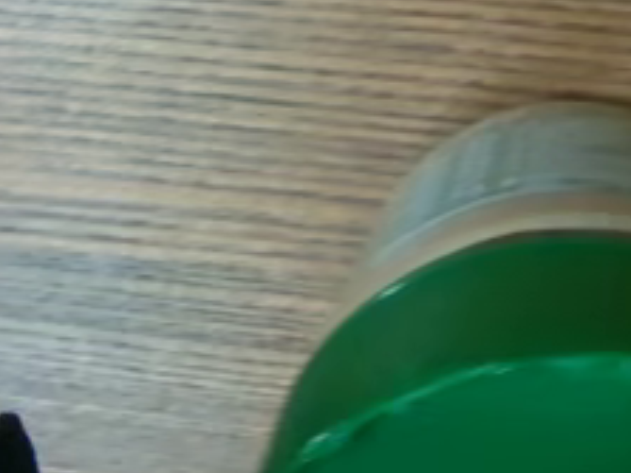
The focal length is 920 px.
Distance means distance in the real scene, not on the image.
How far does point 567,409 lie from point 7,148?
5.05 inches

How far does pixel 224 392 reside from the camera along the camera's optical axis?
0.178 meters

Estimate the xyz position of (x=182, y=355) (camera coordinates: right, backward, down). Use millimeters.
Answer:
(-23, -177, 21)

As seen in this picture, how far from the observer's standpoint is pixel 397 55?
0.147 metres

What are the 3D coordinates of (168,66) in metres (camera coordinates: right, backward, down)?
(-0.024, -0.157, -0.029)

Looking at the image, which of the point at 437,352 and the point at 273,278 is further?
the point at 273,278

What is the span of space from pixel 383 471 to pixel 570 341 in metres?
0.017

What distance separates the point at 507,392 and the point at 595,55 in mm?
86

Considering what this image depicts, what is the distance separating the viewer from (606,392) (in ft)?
0.218

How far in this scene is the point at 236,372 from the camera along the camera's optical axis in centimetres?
17.6

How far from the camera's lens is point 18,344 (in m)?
0.185

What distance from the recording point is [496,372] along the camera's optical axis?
69mm

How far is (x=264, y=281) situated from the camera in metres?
0.168

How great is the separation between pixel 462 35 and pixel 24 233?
0.285 feet

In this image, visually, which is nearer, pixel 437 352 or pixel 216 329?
pixel 437 352

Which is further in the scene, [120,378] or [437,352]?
[120,378]

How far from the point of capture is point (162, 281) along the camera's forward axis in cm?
17.3

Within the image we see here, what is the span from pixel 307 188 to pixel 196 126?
0.070ft

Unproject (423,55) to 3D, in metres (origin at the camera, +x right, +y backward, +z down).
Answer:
(0.017, -0.146, -0.029)

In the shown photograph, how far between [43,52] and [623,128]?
0.097m

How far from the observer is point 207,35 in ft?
0.504
